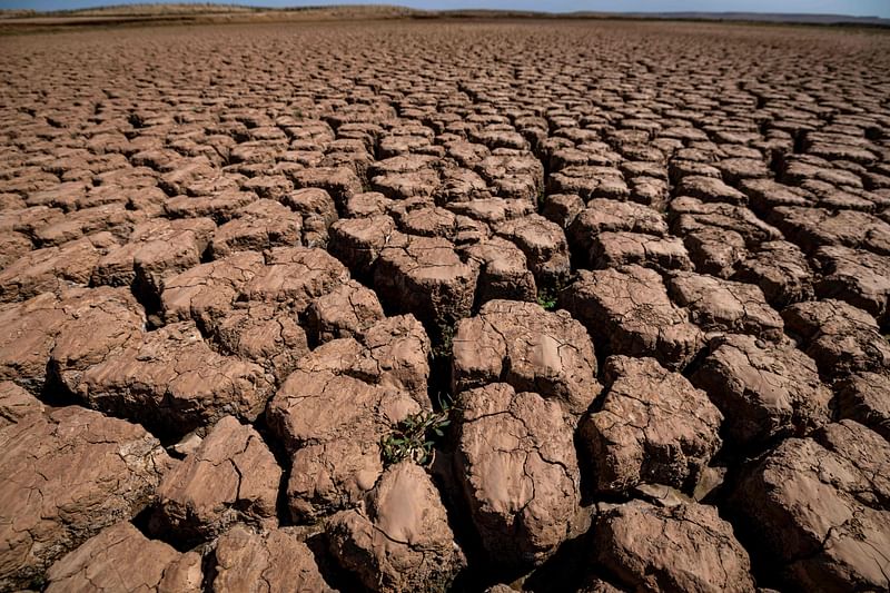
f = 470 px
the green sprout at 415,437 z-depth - 657 mm
